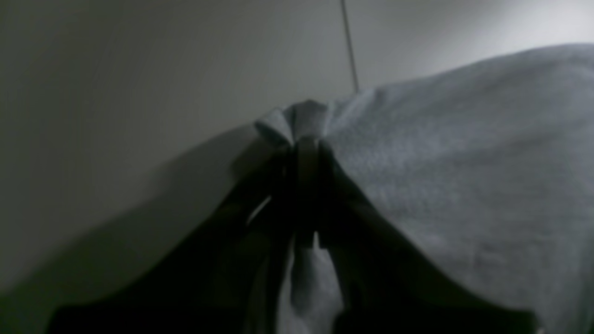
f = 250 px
In three-dimensional space, how far apart are the point at (86, 161) and the point at (393, 194)? I need it in meters.
0.145 metres.

Along the viewing direction, how far away is the point at (393, 194)? I need it in meters.
0.132 metres.

How far does the point at (86, 161) lie from the point of view of this shot? I need it in meters.
0.109 metres.

Give the 3D distance separating the point at (505, 64) and the point at (331, 73). I need it in meters.
0.111 metres.

